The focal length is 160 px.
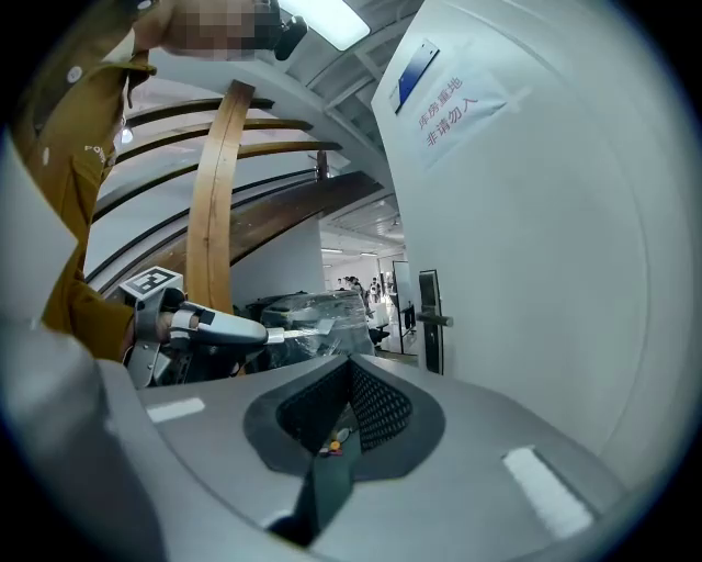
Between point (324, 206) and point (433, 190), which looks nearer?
point (433, 190)

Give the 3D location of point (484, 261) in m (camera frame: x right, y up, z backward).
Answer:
(0.275, 0.031, -0.288)

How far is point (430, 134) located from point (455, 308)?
47.5 cm

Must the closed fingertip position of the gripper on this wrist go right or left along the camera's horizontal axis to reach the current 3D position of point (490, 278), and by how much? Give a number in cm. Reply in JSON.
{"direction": "right", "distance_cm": 28.8}

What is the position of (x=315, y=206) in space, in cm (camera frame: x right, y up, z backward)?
(-24.1, 46.8, -104.6)

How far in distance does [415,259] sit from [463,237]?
0.19 metres

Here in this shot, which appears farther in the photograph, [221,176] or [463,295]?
[221,176]

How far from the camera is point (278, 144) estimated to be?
747mm

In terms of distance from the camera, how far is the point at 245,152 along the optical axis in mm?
603

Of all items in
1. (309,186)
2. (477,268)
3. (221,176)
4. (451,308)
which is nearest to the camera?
(477,268)

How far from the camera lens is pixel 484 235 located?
0.28m

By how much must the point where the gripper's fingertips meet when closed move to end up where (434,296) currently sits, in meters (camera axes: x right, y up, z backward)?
(0.242, -0.004, -0.330)

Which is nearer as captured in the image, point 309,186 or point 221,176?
point 221,176

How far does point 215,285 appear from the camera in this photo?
0.47 m

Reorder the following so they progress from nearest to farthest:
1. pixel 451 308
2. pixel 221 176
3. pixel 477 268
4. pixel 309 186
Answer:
pixel 477 268 → pixel 451 308 → pixel 221 176 → pixel 309 186

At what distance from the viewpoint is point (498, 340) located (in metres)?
0.26

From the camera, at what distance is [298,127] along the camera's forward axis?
899mm

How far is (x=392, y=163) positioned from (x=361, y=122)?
3.793 ft

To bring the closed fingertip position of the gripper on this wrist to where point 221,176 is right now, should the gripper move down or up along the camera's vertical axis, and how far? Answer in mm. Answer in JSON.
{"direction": "up", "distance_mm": 446}

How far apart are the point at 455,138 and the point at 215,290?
0.81 meters

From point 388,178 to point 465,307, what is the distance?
76.37 inches

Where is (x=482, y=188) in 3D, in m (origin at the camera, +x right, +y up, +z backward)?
(0.265, 0.180, -0.260)

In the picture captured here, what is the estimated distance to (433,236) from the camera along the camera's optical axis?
42.3cm

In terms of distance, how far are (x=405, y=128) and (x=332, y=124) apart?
2.970 ft

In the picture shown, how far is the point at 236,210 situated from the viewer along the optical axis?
2.246 feet

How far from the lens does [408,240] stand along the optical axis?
0.54 metres

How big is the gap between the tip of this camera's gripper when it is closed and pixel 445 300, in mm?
394
